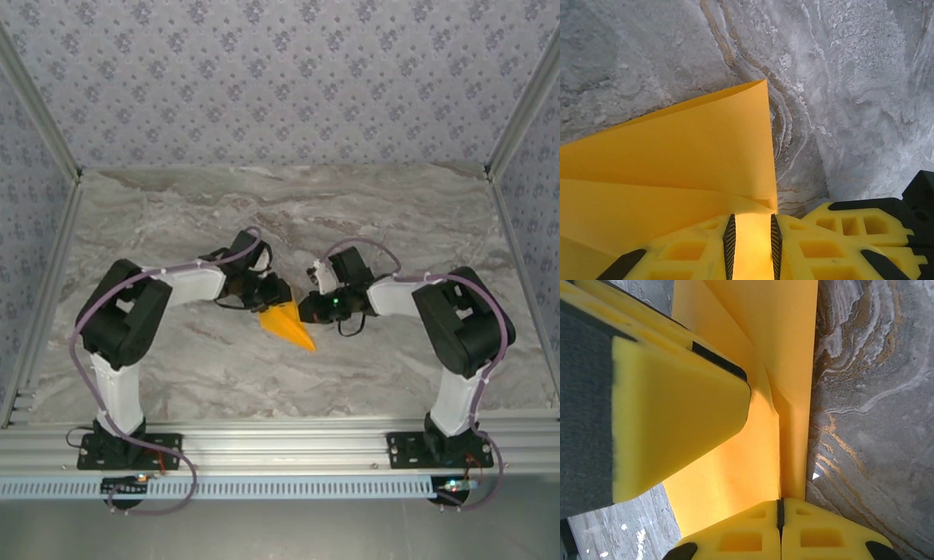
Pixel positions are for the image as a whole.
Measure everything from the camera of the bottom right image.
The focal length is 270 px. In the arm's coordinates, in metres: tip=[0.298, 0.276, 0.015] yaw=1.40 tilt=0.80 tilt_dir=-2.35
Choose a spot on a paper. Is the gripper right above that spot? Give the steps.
Paper: pixel (763, 318)
Going straight down, the gripper lands at: (789, 509)
Error right in the image ≈ -0.006 m
Error up in the image ≈ 0.069 m
Image right, in the arm's axes = (cos(yaw), sin(yaw)) = (cos(1.40), sin(1.40)) = (0.170, 0.985)
Image up, in the arm's axes = (-sin(yaw), cos(yaw)) = (-0.985, 0.170)
Move = error right * image right + error up * image up = -0.006 * (0.170, 0.985) + 0.069 * (-0.985, 0.170) = (-0.069, 0.006) m
Goal = tip + move = (0.298, 0.276) + (-0.069, 0.006) = (0.229, 0.282) m
Length of the move = sqrt((-0.069)^2 + 0.006^2) = 0.069 m
Lined up (within 0.02 m)? 0.069 >= 0.02, so no
